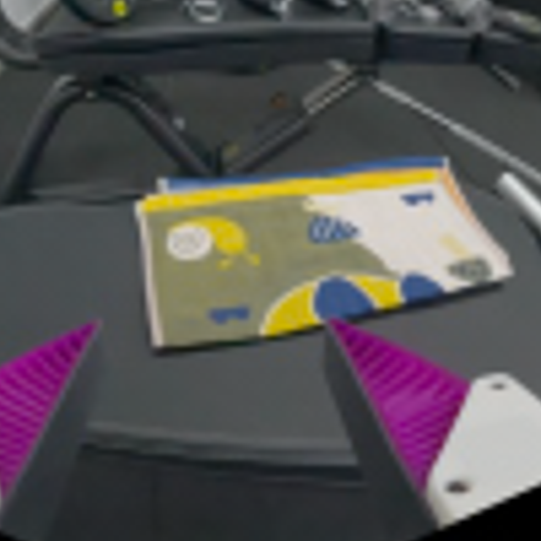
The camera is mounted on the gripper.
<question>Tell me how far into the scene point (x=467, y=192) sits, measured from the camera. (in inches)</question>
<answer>I'd estimate 22.4 inches.</answer>
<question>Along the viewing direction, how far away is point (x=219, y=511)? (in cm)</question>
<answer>Roughly 77.9 centimetres.</answer>
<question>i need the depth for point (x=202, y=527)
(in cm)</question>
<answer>It's about 75.2 centimetres away.</answer>
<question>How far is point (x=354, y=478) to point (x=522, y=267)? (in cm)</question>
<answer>Roughly 31.0 centimetres.</answer>
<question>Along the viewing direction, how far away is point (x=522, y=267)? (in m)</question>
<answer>The depth is 0.493 metres.</answer>
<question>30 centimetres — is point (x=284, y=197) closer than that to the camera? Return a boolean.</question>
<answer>False</answer>
